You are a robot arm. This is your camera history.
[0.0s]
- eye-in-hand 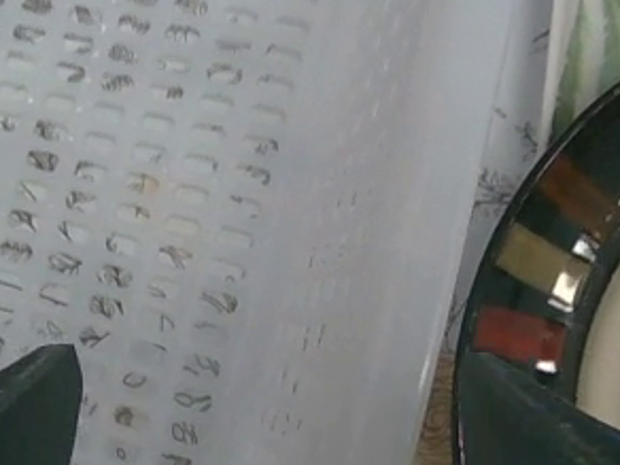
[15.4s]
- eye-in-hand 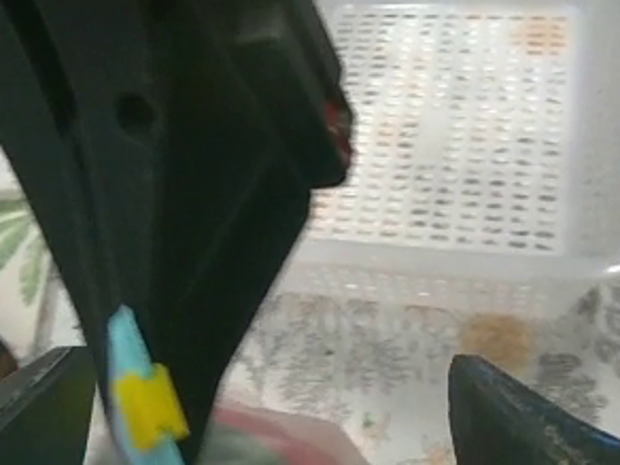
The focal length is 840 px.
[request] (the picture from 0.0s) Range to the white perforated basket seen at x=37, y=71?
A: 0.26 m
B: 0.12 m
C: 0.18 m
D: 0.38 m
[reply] A
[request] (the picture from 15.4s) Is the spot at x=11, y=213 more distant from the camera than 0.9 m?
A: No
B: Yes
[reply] A
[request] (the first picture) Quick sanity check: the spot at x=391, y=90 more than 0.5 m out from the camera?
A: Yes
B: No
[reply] B
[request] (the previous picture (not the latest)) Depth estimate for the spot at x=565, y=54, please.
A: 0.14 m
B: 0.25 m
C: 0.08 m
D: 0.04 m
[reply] B
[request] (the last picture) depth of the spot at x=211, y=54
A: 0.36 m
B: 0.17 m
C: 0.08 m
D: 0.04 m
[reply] B
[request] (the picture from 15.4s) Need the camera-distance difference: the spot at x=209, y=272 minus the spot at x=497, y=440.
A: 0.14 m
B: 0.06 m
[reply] B
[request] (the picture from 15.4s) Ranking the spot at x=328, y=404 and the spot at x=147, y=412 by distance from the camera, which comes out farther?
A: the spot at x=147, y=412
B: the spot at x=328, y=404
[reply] B
